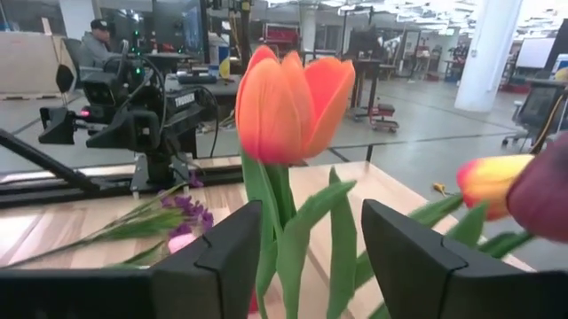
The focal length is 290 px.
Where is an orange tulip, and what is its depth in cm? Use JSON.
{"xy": [488, 174], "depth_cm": 14.2}
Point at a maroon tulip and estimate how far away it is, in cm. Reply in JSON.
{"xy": [537, 195], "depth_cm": 11.6}
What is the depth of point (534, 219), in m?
0.119
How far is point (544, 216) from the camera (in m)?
0.115
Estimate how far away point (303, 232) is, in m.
0.160
